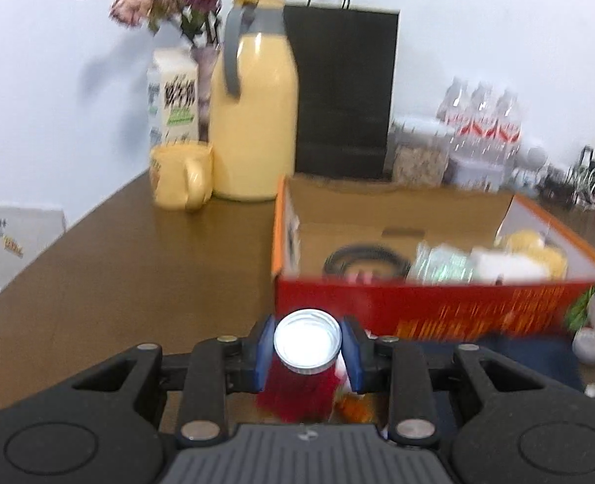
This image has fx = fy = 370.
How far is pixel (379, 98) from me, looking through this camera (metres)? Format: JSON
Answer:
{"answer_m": 0.619}
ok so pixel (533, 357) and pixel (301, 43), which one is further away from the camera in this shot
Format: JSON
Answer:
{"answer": "pixel (301, 43)"}
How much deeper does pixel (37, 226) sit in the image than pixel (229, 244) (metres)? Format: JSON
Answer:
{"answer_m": 0.467}
